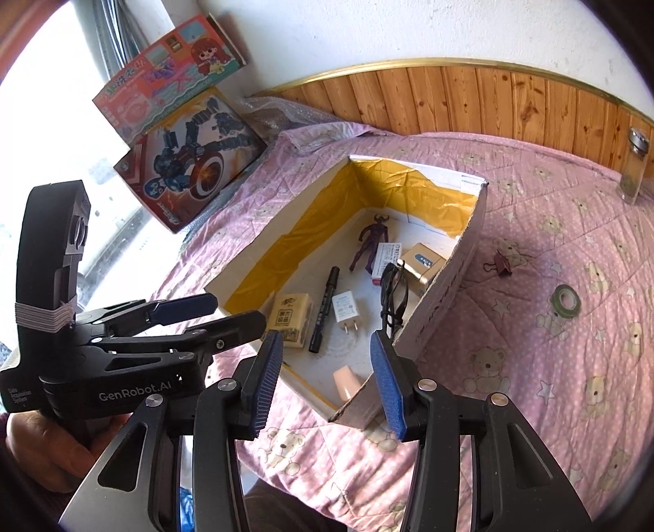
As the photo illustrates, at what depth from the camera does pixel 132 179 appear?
22.24 inches

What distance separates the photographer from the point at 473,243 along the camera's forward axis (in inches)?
10.05

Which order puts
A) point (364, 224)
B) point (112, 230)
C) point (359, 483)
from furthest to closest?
1. point (112, 230)
2. point (364, 224)
3. point (359, 483)

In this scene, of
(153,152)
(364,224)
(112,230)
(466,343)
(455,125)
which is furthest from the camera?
(112,230)

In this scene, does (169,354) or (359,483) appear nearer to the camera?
(169,354)

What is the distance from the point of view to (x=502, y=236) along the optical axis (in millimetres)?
326

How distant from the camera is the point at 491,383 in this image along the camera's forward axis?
21.4 centimetres

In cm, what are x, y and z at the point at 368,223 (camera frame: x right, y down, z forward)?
(7.8, -8.3, 42.9)

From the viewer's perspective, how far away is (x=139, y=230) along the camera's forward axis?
3.200m

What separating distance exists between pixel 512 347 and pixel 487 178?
36.5cm

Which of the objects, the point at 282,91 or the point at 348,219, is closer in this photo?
the point at 348,219

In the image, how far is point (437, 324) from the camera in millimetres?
265

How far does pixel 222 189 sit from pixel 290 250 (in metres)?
0.528

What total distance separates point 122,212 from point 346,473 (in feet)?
16.381

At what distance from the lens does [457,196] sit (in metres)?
0.297

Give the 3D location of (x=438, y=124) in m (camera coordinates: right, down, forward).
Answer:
(0.317, -0.406, 0.559)

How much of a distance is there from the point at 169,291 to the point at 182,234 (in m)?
0.192

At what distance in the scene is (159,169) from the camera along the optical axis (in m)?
0.611

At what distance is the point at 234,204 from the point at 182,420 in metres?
0.670

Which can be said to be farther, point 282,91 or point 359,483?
point 282,91

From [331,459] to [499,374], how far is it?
21.0 cm

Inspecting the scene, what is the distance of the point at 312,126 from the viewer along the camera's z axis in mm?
696

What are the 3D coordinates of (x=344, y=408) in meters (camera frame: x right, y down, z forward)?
(0.014, 0.091, 0.150)
